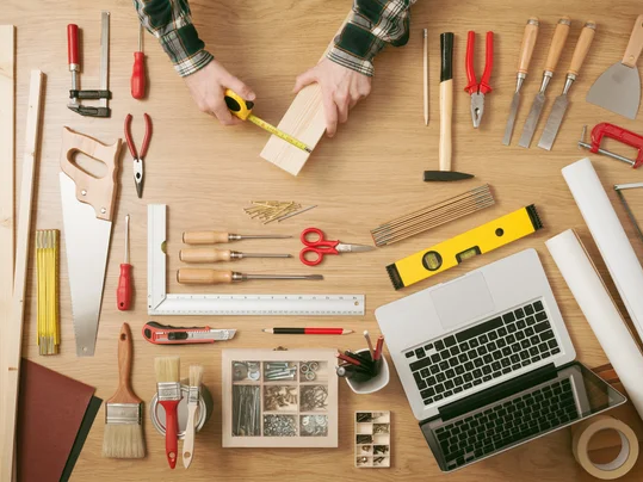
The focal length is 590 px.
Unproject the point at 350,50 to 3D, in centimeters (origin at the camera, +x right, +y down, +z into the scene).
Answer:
(6, -43, 134)

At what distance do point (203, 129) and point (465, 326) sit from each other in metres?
0.78

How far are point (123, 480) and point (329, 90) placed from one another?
3.39ft

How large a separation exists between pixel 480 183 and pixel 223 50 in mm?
702

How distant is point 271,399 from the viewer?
1373mm

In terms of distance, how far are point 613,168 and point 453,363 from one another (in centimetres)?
61

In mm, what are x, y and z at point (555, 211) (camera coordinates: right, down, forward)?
(564, -71, 1433)

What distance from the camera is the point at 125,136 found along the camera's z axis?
1419mm

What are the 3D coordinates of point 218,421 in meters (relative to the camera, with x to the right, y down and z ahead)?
(-0.24, 0.43, 1.40)

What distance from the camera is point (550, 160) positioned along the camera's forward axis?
4.72ft

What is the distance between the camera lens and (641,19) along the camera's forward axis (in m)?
1.43

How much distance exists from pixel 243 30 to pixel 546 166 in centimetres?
81

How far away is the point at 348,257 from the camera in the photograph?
1424mm

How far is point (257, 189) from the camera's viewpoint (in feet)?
4.68

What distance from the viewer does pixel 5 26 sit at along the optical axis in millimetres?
1430

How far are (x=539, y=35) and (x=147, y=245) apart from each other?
42.6 inches

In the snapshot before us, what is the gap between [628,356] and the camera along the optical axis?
1356 mm

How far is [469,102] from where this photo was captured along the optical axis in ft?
4.73
